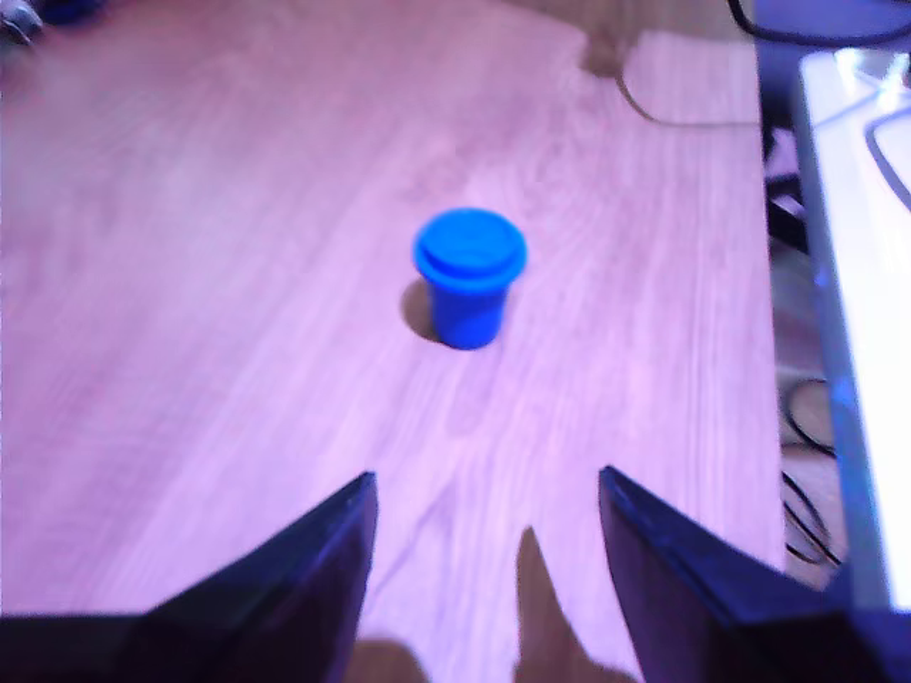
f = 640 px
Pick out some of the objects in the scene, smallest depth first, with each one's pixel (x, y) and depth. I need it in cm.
1. blue cup: [469, 259]; 19.7 cm
2. black cable: [742, 20]; 39.5 cm

